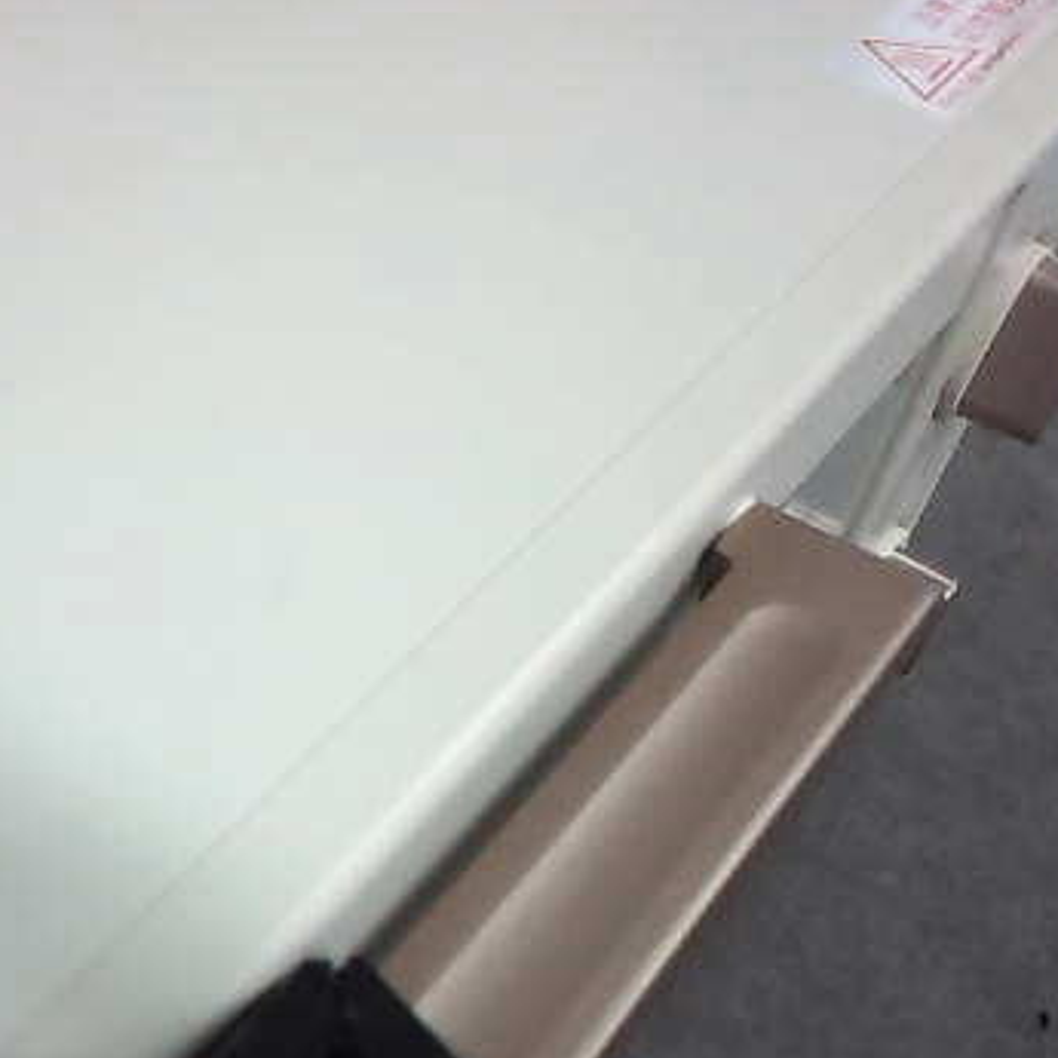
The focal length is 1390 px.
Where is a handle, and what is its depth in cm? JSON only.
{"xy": [663, 798], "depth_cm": 16.1}
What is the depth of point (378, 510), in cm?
16.5
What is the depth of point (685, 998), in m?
0.35
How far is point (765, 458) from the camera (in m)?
0.18
